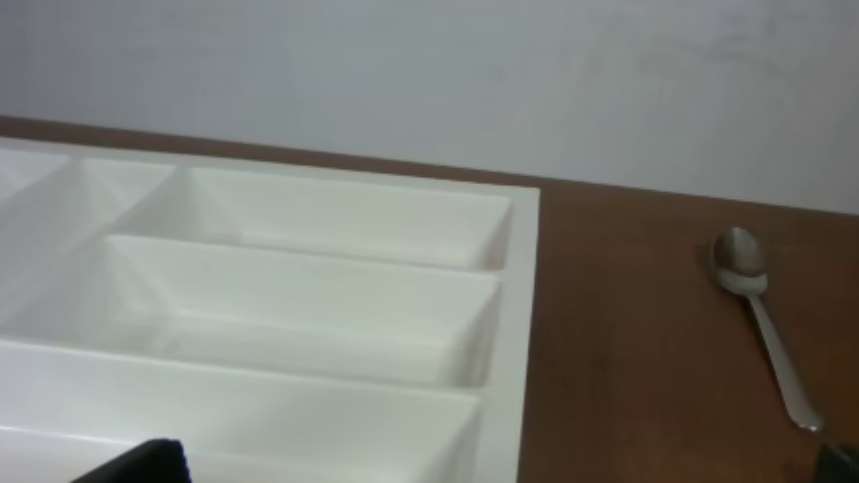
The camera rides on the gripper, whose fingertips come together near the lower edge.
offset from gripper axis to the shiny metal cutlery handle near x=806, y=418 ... Right: 173 mm, down: 169 mm
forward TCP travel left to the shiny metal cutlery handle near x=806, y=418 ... 212 mm
